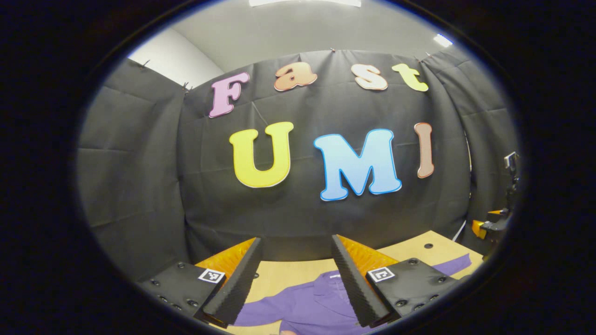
Checking the spot at pixel <359, 69> against the light wooden table at pixel <288, 272>, the farther from the camera turns out to be the spot at pixel <359, 69>.
Checking the spot at pixel <325, 93> against the spot at pixel <397, 176>, the farther from the camera turns out to be the spot at pixel <325, 93>.
Checking the spot at pixel <268, 87> against the spot at pixel <298, 271>, the farther from the camera turns out to be the spot at pixel <268, 87>.
In this image, the depth of the spot at pixel <418, 212> is roughly 569 millimeters.
Looking through the camera, the spot at pixel <387, 120> is about 605 millimeters away.
